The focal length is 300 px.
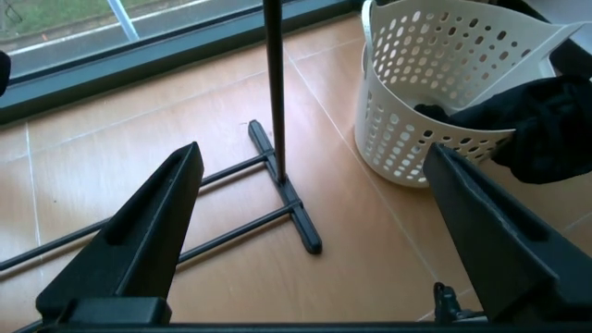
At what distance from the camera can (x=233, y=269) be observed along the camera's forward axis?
75.3 cm

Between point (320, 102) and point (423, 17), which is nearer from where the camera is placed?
point (423, 17)

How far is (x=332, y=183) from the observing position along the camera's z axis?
2.864 feet

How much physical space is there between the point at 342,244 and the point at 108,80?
2.901 feet

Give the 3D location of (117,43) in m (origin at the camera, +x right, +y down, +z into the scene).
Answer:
(-0.581, -0.409, 0.996)

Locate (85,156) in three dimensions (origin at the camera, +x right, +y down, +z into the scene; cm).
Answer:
(-62.0, -3.0, 89.8)

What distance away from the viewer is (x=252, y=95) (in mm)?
1013

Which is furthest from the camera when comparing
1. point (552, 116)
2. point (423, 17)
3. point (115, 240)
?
point (423, 17)

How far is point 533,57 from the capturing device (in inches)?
28.04

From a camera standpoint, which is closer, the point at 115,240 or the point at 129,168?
the point at 115,240

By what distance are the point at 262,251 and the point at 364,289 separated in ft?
0.89

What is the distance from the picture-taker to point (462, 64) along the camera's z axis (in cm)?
83.5

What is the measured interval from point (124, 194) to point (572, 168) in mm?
1038

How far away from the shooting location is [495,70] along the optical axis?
0.79 m

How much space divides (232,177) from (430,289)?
23.25 inches

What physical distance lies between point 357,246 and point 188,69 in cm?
81.0

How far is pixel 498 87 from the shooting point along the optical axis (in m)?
0.80

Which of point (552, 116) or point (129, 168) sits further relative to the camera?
point (129, 168)

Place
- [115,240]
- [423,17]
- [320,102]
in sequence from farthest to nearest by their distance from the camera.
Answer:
1. [320,102]
2. [423,17]
3. [115,240]

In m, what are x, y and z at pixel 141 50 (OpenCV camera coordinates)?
(-0.501, -0.387, 0.997)

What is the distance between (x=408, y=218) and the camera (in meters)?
0.82

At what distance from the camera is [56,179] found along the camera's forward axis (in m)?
0.86

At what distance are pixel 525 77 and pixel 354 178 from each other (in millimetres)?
489
